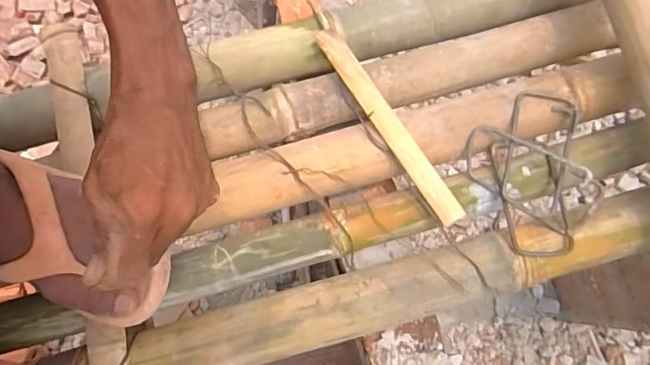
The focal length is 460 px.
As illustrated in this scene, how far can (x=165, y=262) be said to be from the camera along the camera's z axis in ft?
1.412

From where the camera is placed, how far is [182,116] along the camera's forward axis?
311 millimetres

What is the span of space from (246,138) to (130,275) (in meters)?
0.240

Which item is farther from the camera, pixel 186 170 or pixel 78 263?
pixel 78 263

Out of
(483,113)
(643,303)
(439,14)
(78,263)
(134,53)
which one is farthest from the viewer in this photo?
(643,303)

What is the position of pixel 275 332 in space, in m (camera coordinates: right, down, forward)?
(-0.047, 0.142, 0.438)

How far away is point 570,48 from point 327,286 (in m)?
0.378

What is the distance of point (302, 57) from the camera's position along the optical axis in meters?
0.509

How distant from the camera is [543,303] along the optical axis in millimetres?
2252

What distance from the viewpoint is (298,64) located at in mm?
513

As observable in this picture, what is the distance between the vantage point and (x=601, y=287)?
182.2 cm

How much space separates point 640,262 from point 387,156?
151.7 cm

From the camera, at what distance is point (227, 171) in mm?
475

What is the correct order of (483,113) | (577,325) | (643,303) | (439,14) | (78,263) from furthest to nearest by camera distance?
(577,325) > (643,303) > (439,14) > (483,113) > (78,263)

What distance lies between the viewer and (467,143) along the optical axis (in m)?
0.469

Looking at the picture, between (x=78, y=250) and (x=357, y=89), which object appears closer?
(x=78, y=250)

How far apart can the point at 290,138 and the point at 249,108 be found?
0.178ft

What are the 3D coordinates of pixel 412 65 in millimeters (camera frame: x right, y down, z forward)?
(94, -126, 498)

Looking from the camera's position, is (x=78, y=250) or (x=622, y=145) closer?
(x=78, y=250)

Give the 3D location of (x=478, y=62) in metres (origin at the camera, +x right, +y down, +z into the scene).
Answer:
(0.165, -0.129, 0.500)

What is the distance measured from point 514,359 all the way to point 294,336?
211.9 centimetres

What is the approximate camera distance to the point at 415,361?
1.586 ft

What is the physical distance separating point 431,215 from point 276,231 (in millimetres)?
156
